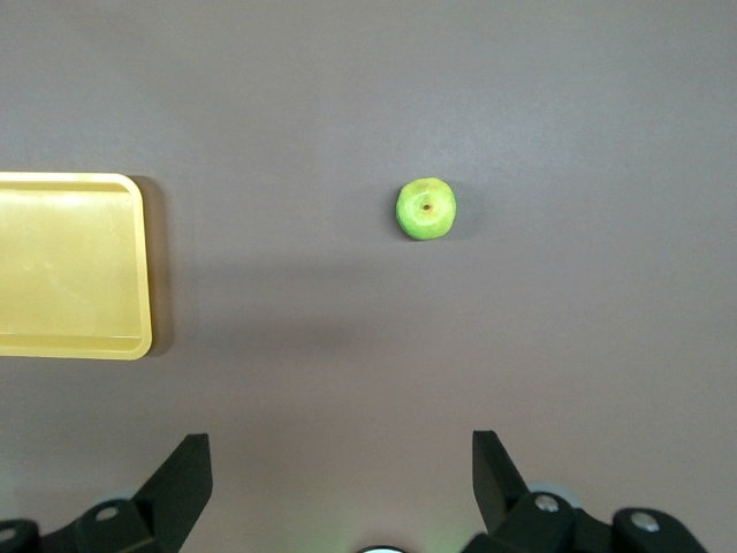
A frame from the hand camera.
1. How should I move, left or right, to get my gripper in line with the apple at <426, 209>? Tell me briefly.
Hmm, right.
